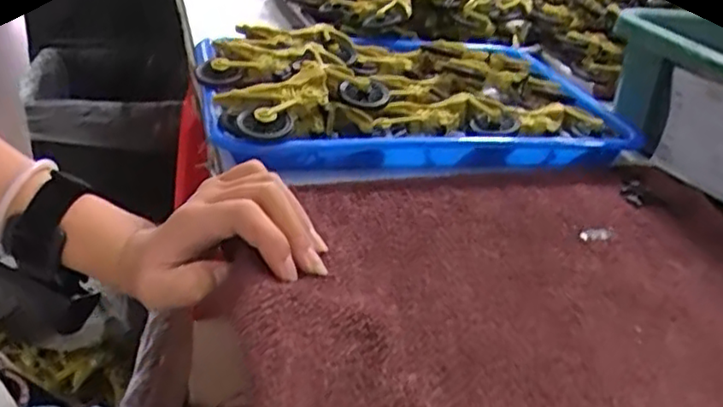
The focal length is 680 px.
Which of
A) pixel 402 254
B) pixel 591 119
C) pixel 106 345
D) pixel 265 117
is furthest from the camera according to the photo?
pixel 106 345

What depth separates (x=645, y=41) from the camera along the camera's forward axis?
584mm

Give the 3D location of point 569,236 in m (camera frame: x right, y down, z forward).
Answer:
(0.130, 0.021, 0.425)

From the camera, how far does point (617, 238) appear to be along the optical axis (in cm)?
43.4

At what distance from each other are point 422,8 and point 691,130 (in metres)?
0.317

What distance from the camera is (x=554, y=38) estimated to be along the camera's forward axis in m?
0.776

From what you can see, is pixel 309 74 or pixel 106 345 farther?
pixel 106 345

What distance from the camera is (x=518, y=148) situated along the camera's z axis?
19.16 inches

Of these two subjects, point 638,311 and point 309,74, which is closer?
point 638,311

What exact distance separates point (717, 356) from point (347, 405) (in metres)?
0.188

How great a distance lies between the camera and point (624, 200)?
1.539ft

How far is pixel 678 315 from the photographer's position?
0.360 meters

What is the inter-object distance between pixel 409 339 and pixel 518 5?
58.9 centimetres

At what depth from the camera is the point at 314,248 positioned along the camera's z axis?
14.44 inches

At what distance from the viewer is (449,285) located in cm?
36.7

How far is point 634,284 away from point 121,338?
95.8 centimetres

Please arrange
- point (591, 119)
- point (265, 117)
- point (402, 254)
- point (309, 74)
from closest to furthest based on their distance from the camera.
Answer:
point (402, 254)
point (265, 117)
point (309, 74)
point (591, 119)

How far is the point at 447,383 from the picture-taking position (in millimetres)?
298

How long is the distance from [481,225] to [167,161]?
135.2 centimetres

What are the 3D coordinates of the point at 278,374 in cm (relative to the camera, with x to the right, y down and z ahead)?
(-3.5, 7.2, 28.7)

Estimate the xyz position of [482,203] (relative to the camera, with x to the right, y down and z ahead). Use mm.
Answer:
(79, 0, 445)

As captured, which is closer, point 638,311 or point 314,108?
point 638,311

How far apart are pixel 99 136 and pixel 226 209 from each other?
4.491 feet
